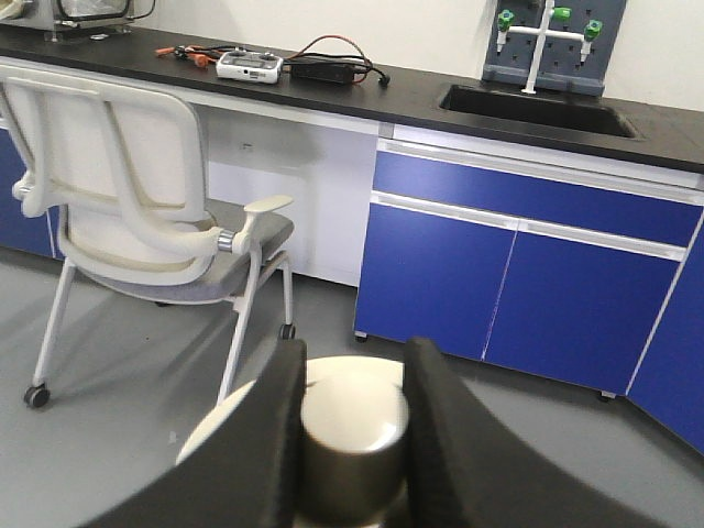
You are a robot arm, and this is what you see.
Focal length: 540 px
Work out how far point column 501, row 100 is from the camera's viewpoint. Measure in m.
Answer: Around 1.69 m.
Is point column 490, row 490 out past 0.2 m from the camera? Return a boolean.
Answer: False
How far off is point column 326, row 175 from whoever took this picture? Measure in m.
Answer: It's about 1.85 m away.
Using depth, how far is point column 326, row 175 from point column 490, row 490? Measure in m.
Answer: approx 1.80 m
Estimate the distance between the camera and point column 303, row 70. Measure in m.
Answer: The depth is 1.57 m.
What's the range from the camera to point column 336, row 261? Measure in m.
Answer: Somewhere near 1.99 m.
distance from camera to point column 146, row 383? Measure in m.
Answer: Estimated at 1.50 m.
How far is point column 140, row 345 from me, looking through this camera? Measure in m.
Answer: The camera is 1.64 m from point column 140, row 345.
